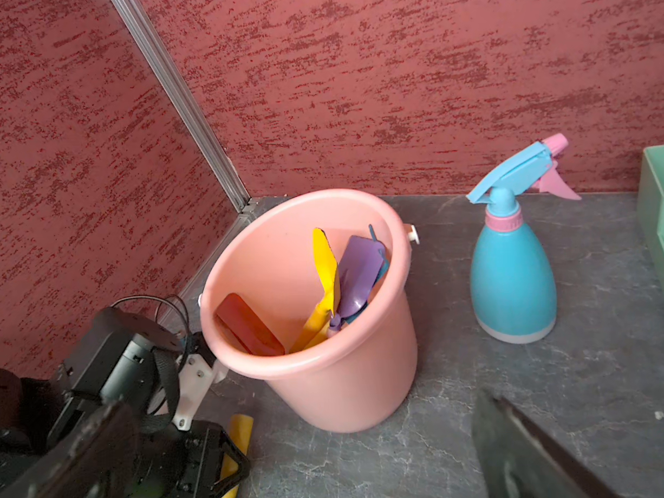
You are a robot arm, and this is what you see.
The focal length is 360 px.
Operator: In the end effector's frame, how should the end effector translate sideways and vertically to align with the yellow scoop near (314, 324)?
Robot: The alignment correction needed for the yellow scoop near (314, 324) in the end effector's frame is 1.6 centimetres to the right and 21.6 centimetres down.
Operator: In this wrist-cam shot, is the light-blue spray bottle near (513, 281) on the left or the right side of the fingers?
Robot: Going by the photo, right.
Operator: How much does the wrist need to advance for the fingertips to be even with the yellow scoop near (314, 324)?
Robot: 26.9 centimetres from the fingertips.
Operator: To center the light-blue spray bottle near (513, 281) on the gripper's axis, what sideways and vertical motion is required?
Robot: To center the light-blue spray bottle near (513, 281) on the tool axis, the gripper moves 20.8 centimetres to the right and 12.8 centimetres down.
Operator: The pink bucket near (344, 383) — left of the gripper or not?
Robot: no
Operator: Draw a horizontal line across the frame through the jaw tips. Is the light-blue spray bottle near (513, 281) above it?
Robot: Yes.
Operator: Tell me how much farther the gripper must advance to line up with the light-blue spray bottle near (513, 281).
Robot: Still 23.1 centimetres.
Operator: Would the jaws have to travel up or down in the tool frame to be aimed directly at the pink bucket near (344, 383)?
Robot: To aim directly at the pink bucket near (344, 383), the end effector must shift, in its own frame, down.
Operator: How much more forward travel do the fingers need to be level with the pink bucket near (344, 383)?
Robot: 15.7 centimetres forward.
